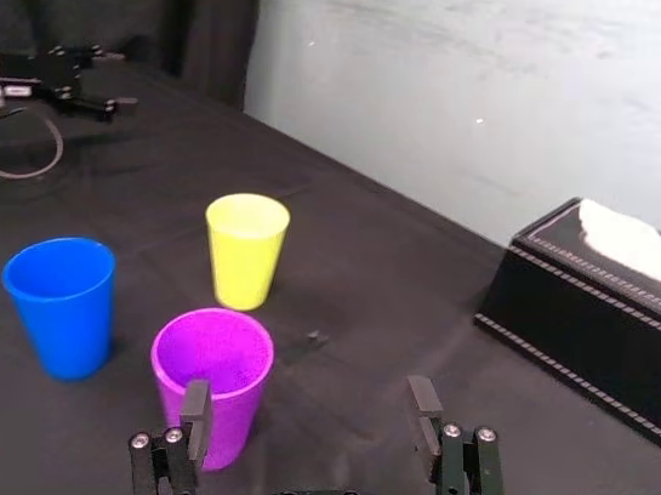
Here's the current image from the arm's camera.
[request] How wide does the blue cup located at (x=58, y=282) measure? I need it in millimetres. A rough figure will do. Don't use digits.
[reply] fifty-four millimetres
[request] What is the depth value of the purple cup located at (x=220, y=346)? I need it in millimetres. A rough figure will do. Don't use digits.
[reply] two hundred ninety-three millimetres
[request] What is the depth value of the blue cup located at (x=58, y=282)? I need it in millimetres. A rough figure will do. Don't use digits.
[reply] three hundred thirty-four millimetres
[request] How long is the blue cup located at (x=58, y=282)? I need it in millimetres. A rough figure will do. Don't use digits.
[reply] ninety-four millimetres
